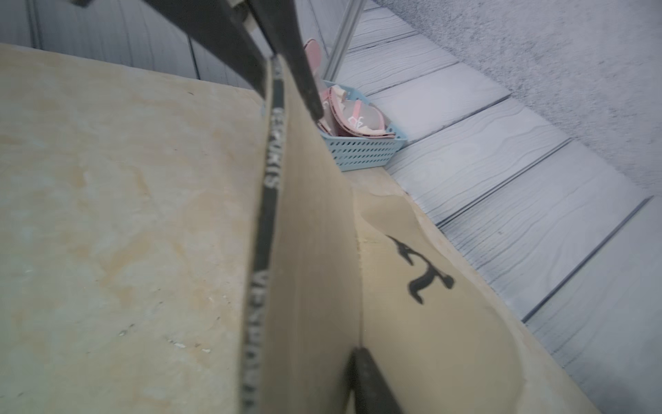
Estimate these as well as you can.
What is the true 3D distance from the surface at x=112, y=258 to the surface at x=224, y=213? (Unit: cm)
11.0 centimetres.

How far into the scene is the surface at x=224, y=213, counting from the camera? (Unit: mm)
285 millimetres.

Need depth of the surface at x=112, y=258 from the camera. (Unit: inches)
8.1 inches.

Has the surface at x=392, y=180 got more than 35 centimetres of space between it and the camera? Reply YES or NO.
YES.

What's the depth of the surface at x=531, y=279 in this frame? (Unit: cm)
42.4 centimetres.

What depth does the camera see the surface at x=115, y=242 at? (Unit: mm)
215 millimetres.

